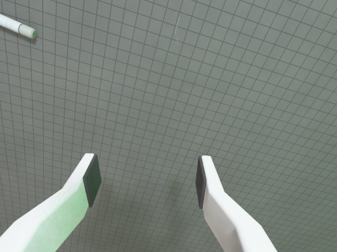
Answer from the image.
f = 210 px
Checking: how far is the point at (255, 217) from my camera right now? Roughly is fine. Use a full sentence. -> The point at (255, 217) sits 28 cm from the camera.
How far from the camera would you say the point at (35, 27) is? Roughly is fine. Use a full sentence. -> Seen from the camera, the point at (35, 27) lies at a depth of 17 cm.
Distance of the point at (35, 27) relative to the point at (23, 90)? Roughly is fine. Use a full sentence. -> The distance separating the point at (23, 90) and the point at (35, 27) is roughly 6 cm.
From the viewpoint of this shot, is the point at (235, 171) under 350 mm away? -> Yep.
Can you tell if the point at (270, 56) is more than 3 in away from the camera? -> Yep.
